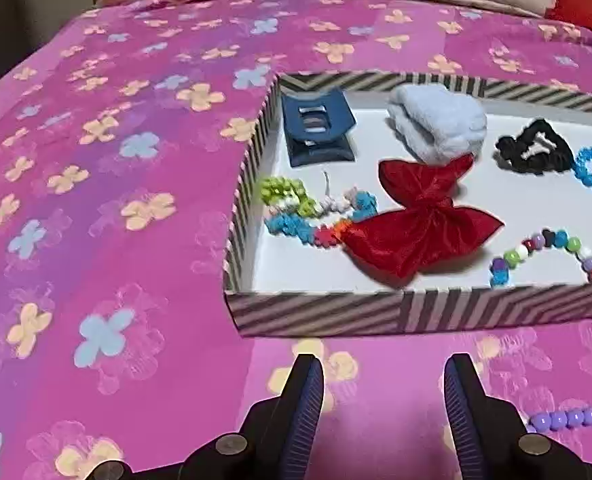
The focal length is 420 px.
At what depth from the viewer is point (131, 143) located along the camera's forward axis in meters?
0.346

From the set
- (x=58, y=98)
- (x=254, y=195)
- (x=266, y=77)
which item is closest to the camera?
(x=254, y=195)

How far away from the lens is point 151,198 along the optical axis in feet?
0.957

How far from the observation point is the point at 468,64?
1.412 ft

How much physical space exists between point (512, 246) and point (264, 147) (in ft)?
0.575

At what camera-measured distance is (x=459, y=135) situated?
0.842 ft

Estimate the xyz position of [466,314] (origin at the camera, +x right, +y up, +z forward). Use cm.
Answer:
(7.8, -3.4, 17.8)

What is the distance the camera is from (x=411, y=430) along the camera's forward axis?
0.163m

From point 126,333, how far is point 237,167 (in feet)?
0.489

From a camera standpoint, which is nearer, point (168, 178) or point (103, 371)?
point (103, 371)

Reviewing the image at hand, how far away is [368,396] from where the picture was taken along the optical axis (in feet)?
0.580

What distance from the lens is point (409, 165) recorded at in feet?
0.862

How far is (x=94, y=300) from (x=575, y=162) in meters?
0.358

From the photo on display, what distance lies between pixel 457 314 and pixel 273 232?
11.7 centimetres

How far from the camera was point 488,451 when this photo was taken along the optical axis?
0.230ft

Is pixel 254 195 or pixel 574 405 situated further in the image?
pixel 254 195

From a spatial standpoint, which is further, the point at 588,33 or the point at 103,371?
the point at 588,33

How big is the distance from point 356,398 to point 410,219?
0.338 ft

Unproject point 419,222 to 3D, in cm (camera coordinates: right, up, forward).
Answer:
(6.7, 1.0, 22.2)

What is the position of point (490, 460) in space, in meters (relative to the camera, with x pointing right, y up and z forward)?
(0.037, -0.044, 0.067)

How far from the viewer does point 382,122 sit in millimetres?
330

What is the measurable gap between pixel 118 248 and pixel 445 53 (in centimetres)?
40.7

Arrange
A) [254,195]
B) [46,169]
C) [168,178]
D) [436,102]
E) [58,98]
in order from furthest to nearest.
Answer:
[58,98] > [46,169] > [168,178] > [436,102] > [254,195]
